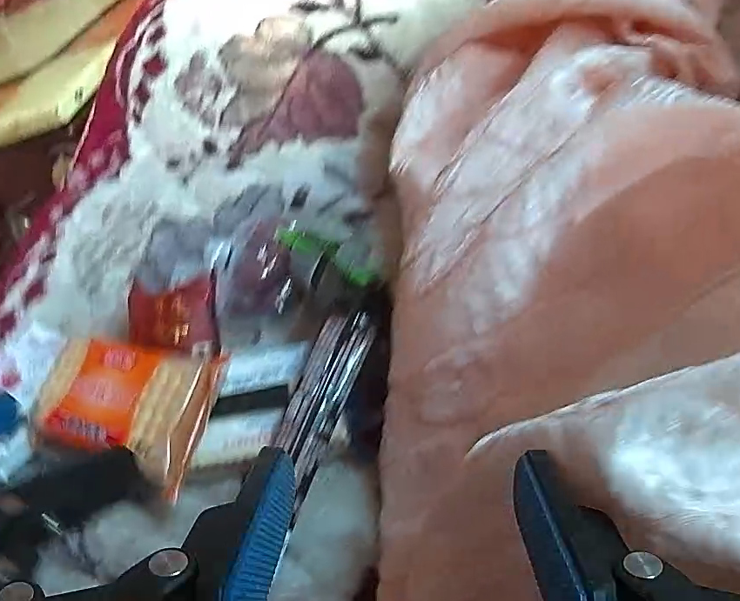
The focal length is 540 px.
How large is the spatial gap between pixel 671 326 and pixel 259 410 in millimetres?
183

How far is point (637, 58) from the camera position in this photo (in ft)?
0.803

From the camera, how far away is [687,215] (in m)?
0.130

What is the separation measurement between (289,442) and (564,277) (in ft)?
0.435

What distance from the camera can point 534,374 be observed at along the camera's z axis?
0.180 meters

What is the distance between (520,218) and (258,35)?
332 millimetres

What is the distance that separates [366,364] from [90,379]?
140 mm

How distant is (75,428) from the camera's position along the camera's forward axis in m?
0.224

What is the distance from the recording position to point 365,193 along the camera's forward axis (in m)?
0.369

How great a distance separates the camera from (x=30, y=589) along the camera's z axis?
6.4cm

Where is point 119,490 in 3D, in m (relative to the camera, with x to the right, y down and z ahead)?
(-0.072, 0.052, 0.133)

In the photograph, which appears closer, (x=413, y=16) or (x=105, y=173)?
(x=413, y=16)

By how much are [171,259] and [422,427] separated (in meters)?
0.208

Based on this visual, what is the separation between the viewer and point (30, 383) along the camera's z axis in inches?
10.03

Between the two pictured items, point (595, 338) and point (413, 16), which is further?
point (413, 16)

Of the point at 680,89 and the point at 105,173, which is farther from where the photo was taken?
the point at 105,173

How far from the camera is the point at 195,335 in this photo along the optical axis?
9.74 inches

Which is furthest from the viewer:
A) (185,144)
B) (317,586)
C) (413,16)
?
(185,144)

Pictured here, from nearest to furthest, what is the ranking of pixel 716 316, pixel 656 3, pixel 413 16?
pixel 716 316 < pixel 656 3 < pixel 413 16

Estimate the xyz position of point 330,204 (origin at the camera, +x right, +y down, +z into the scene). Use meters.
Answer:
(-0.027, -0.064, 0.353)

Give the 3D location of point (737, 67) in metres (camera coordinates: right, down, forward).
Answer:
(0.214, -0.144, 0.241)

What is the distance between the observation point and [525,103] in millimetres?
242

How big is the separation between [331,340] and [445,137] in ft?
0.523
